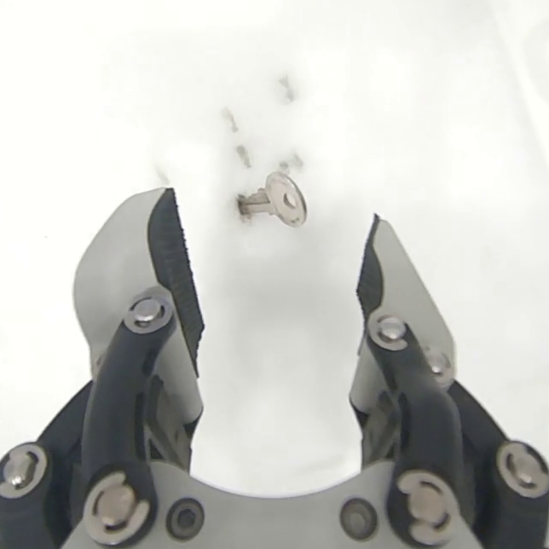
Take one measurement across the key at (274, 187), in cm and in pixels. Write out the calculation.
Physical size ≈ 1.7 cm
Opposite edges: (270, 215), (278, 171)
Apparent size = √((278 − 270)² + (215 − 171)²) = 45 px
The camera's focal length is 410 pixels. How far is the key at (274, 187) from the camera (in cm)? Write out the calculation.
Distance = focal length × physical size / apparent size = 410 × 1.7 / 45 = 15.5 cm
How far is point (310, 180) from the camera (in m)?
0.16
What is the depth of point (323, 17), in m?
0.15
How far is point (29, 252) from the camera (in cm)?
16.8
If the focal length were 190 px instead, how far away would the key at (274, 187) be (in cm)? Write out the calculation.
Distance = focal length × physical size / apparent size = 190 × 1.7 / 45 = 7.2 cm
